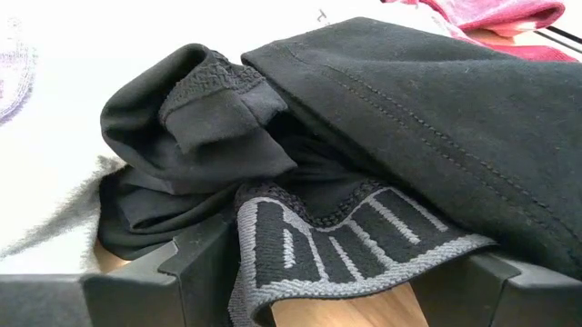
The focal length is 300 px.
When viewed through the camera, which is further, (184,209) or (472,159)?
(184,209)

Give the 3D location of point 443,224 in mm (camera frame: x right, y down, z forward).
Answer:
(37, 15, 73)

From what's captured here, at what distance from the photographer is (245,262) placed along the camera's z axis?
70 mm

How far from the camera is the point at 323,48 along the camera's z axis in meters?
0.109

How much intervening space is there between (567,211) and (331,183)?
0.186ft

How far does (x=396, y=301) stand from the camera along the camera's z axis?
104mm

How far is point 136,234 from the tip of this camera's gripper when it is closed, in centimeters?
7.0

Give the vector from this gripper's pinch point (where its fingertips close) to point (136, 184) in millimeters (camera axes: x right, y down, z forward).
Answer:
(-71, -12, 4)

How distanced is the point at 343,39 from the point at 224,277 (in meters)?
0.093

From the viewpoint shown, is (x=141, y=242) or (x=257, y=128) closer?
(x=257, y=128)

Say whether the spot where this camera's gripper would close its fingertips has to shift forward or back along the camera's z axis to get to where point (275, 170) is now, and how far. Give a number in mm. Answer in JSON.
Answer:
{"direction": "back", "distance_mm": 23}

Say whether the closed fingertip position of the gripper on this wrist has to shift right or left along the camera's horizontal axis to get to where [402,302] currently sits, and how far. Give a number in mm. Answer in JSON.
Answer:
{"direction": "right", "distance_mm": 28}

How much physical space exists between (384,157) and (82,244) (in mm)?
114

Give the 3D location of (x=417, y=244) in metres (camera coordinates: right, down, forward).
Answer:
(0.029, 0.018, 0.069)

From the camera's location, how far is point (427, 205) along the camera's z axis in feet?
0.262

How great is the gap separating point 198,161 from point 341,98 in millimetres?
47

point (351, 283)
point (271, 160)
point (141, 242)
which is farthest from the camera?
point (141, 242)

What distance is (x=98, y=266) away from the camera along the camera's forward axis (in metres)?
0.112

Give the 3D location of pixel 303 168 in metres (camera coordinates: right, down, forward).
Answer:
(0.003, 0.001, 0.094)

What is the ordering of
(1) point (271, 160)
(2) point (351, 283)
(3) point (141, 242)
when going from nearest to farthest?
1. (2) point (351, 283)
2. (1) point (271, 160)
3. (3) point (141, 242)

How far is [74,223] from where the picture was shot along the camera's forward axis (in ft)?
0.380

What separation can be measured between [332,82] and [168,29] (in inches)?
5.47

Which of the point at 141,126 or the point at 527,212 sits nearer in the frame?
the point at 527,212

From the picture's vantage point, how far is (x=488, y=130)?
0.250 feet

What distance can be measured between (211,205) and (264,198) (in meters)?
0.027

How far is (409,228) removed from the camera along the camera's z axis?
73 mm

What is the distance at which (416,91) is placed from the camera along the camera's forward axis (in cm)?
8.3
